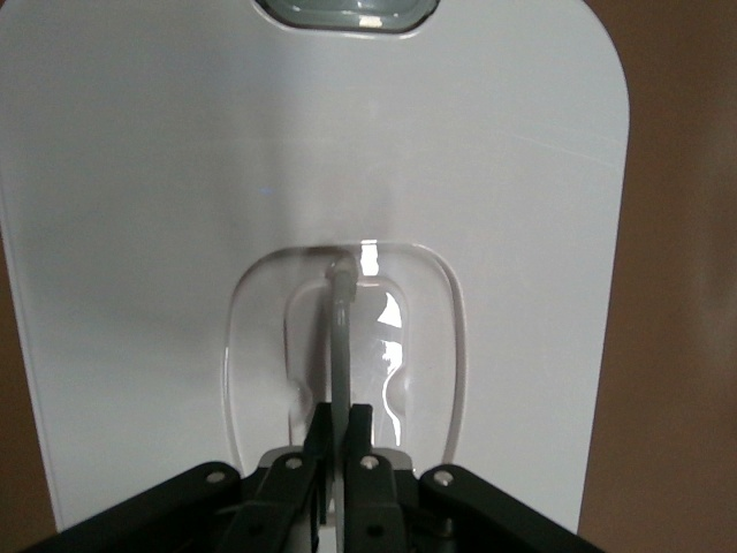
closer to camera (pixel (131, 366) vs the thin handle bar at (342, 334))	the thin handle bar at (342, 334)
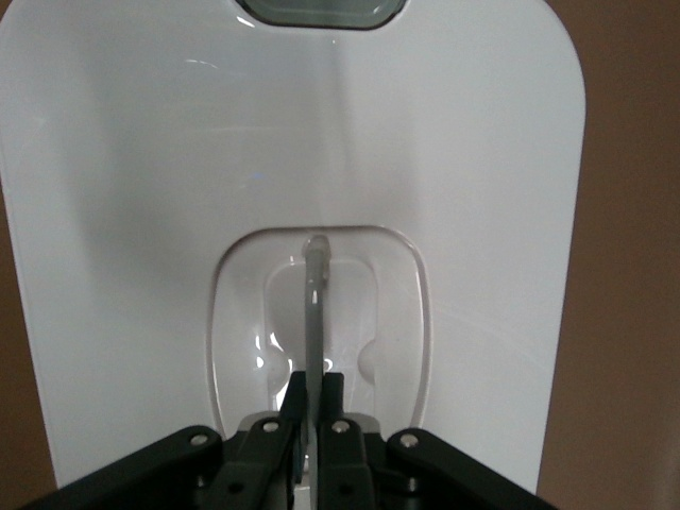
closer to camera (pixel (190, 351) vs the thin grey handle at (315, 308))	the thin grey handle at (315, 308)
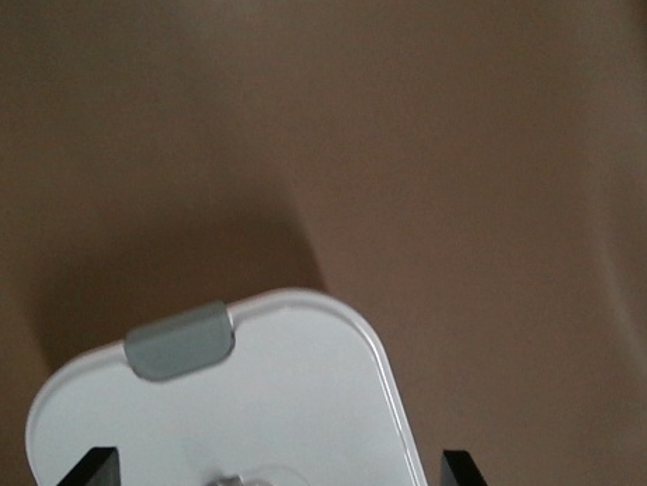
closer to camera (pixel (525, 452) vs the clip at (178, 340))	the clip at (178, 340)
